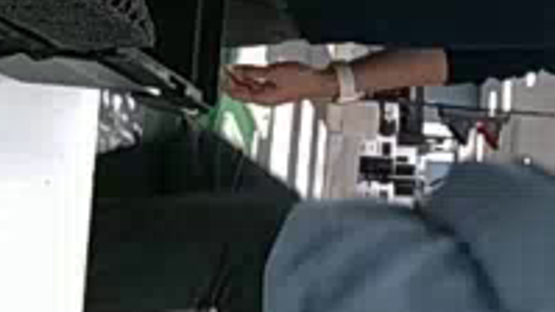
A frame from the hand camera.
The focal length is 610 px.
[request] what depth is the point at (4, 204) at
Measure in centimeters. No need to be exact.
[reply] approx. 48 cm
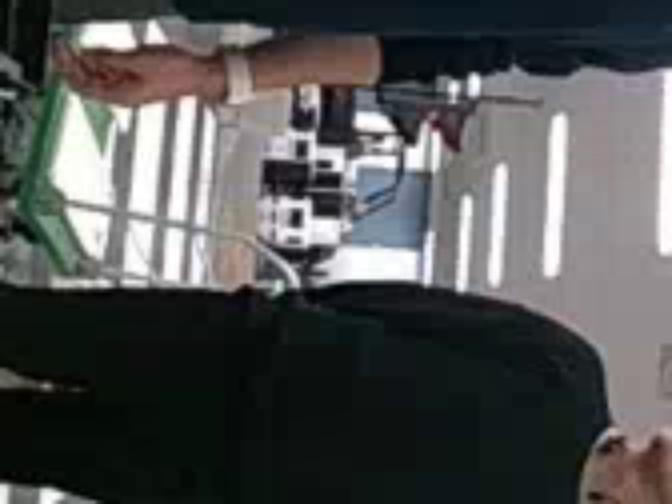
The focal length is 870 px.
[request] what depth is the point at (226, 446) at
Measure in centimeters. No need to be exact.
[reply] approx. 127 cm
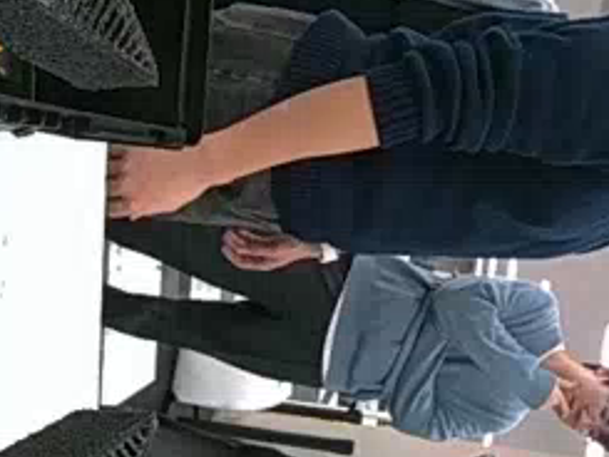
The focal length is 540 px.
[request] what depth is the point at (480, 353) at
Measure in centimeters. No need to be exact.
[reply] approx. 126 cm
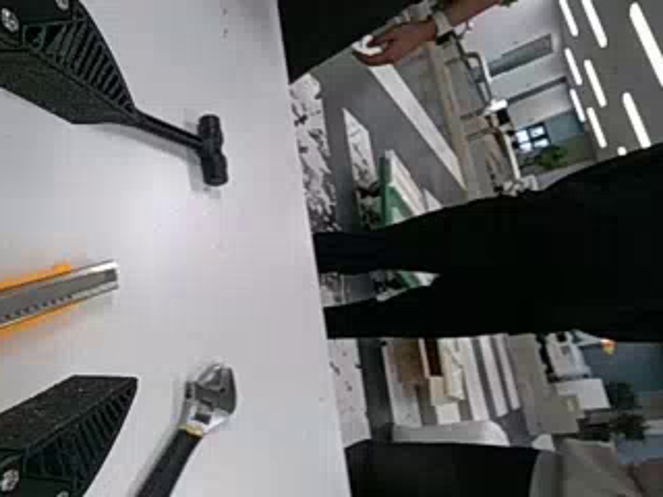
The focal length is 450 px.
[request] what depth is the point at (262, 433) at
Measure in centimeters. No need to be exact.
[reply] approx. 40 cm
